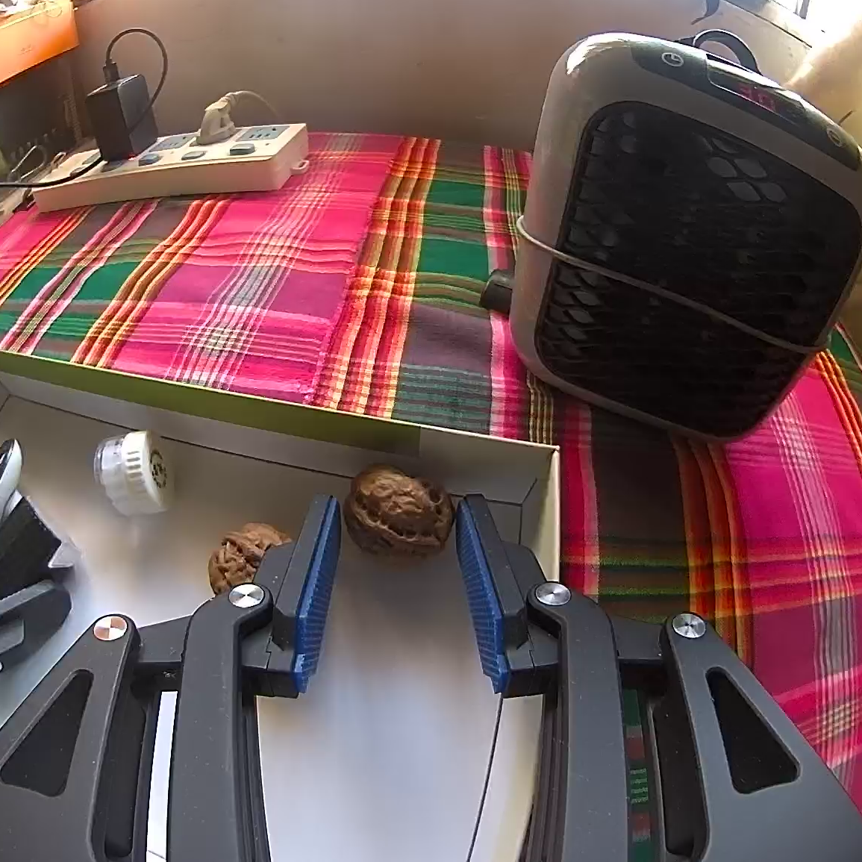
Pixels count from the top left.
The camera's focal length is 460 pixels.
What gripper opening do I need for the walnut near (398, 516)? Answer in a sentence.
The width of the walnut near (398, 516) is 28 mm.
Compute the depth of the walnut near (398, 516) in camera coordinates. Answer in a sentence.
The walnut near (398, 516) sits 111 mm from the camera.
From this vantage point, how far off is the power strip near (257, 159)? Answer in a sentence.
The depth at the power strip near (257, 159) is 261 mm.
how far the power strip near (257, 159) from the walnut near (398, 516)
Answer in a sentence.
The power strip near (257, 159) and the walnut near (398, 516) sit about 252 mm from each other.
